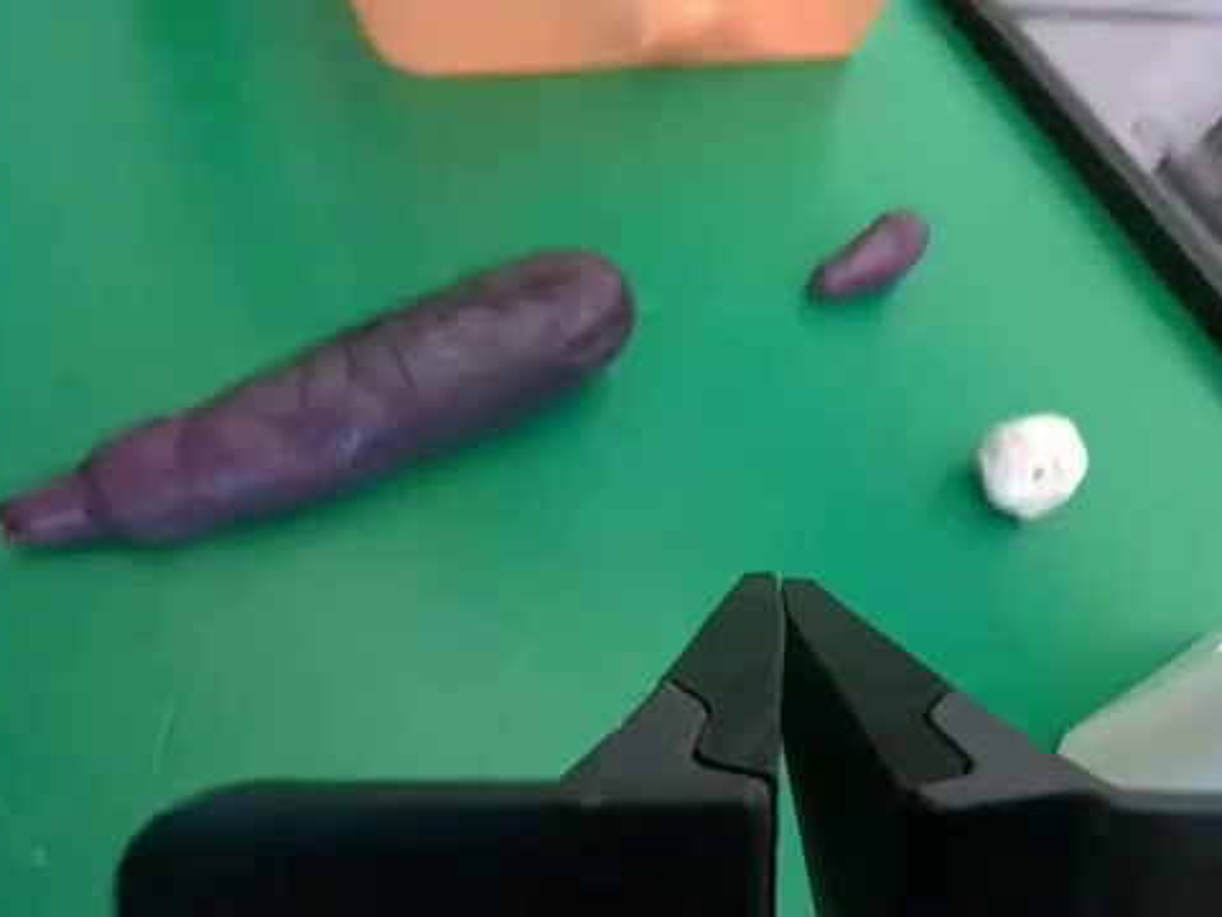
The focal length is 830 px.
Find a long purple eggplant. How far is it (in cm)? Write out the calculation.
Position in the image: (462, 360)
Opposite edges: (38, 546), (627, 290)
Span in the image = √((627 - 38)² + (546 - 290)²) = 642 px
True span ≈ 15.7 cm
Depth = focal length × true span / span in the image = 830 × 15.7 / 642 = 20.3 cm
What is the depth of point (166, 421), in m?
0.189
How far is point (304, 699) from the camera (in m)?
0.194
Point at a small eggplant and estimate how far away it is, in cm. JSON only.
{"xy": [887, 250], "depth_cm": 31.5}
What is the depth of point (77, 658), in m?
0.183
